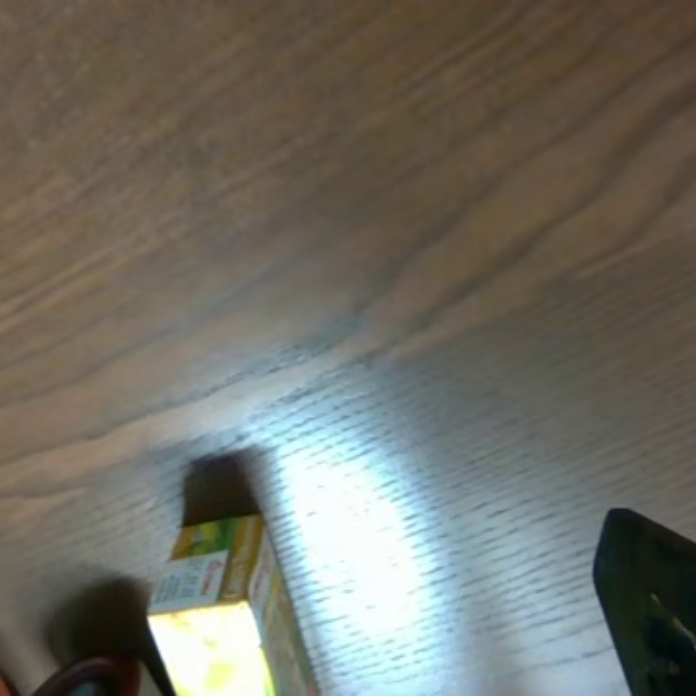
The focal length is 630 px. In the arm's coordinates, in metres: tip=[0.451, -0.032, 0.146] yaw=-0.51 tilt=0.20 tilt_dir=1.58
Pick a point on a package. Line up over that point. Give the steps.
Package: at (225, 629)
Where the gripper would land: (305, 335)
Offset right in the image ≈ -0.023 m
Offset up in the image ≈ -0.096 m
Image right, in the arm's axes = (cos(yaw), sin(yaw)) = (cos(-0.51), sin(-0.51)) = (0.873, -0.488)
Image up, in the arm's axes = (-sin(yaw), cos(yaw)) = (0.488, 0.873)
Move = offset right × image right + offset up × image up = -0.023 × (0.873, -0.488) + (-0.096) × (0.488, 0.873) = (-0.067, -0.073) m
New position = tip + move = (0.451, -0.032) + (-0.067, -0.073) = (0.384, -0.105) m
Distance to move = √((-0.067)² + (-0.073)²) = 0.099 m
Lined up to begin with (within 0.02 m)? 0.099 ≥ 0.02, so no
